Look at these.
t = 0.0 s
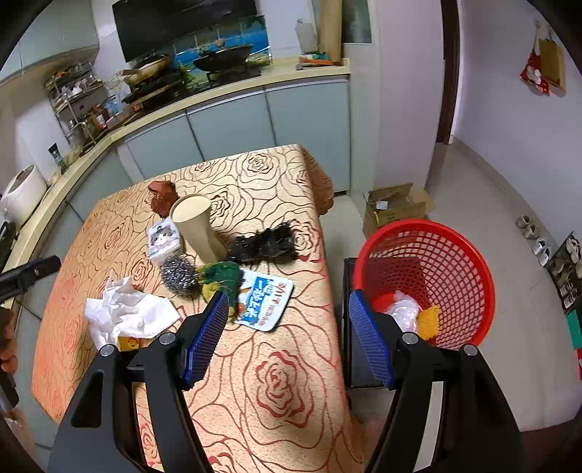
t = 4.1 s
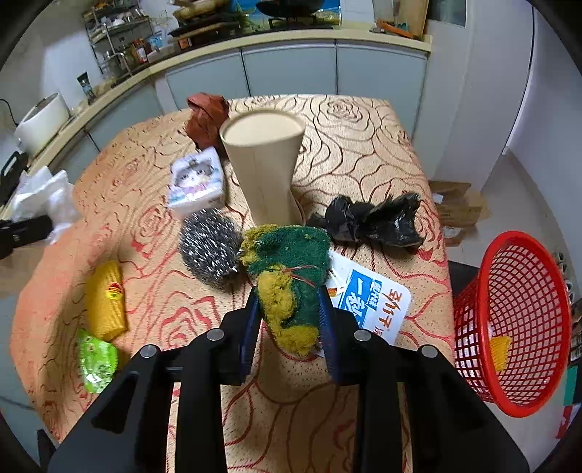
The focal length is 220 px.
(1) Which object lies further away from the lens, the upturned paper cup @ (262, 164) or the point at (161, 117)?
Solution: The point at (161, 117)
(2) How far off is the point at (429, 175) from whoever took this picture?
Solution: Around 0.794 meters
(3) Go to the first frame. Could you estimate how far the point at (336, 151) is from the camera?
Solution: Around 1.085 meters
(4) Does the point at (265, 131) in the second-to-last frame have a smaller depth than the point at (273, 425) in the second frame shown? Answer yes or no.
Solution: No
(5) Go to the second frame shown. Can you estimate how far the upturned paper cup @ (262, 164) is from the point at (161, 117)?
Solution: Around 0.445 meters
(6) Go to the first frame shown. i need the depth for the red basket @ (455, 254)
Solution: Around 0.274 meters
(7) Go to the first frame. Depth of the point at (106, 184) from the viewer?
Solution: Around 0.757 meters
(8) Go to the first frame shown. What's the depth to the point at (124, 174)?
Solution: Around 0.913 meters
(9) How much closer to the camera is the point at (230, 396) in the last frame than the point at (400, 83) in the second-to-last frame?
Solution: 0.469 meters
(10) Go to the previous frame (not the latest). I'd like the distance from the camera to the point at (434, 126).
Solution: Around 0.721 meters
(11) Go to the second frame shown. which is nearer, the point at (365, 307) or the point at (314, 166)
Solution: The point at (365, 307)
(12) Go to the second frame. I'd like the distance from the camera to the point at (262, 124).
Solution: Around 0.132 meters
